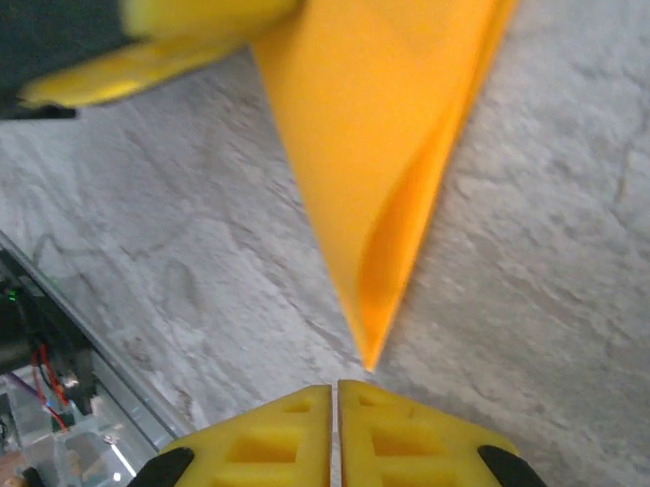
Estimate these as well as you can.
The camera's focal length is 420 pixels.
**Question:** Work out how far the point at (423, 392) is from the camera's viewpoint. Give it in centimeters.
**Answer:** 10.0

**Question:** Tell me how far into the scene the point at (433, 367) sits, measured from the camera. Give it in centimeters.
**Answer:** 9.6

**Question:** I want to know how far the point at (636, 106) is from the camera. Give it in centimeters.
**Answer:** 6.0

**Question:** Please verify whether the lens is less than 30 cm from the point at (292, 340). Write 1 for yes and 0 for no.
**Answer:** 1

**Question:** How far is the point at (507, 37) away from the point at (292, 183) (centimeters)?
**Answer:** 6.2

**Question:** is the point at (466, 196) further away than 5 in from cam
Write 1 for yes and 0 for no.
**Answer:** 0

